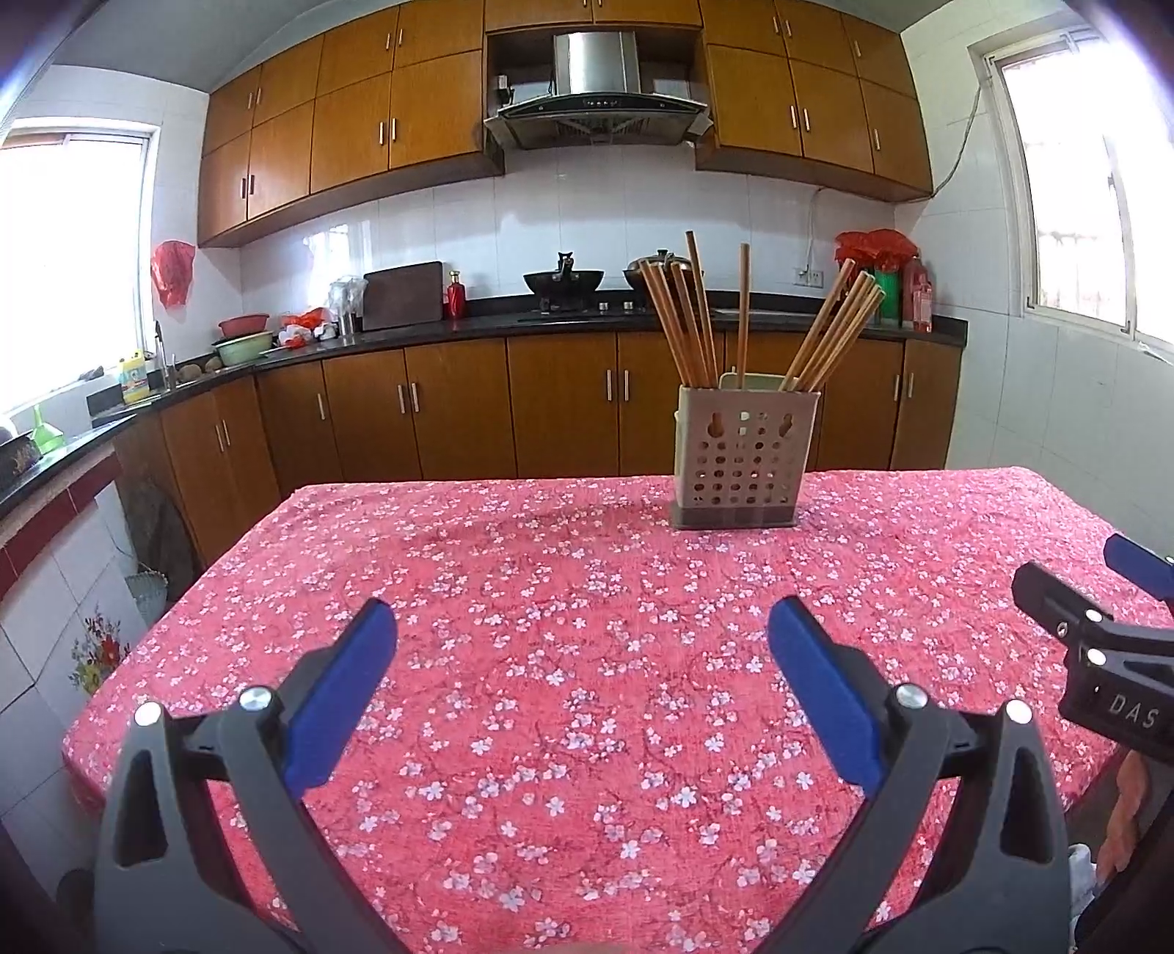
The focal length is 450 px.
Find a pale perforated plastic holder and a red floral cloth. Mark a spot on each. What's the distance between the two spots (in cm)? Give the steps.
Pale perforated plastic holder: pixel (743, 445), depth ≈ 40.1 cm
Red floral cloth: pixel (585, 750), depth ≈ 21.4 cm
Gap in the image plane ≈ 23.2 cm
Depth gap = 40.1 - 21.4 = 18.7 cm
Straight-line distance = √(gap in the image plane² + depth gap²) = √(23.2² + 18.7²) = 29.8 cm
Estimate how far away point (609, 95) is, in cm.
119.8
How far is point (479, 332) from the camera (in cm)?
147.7
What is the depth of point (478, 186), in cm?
175.1
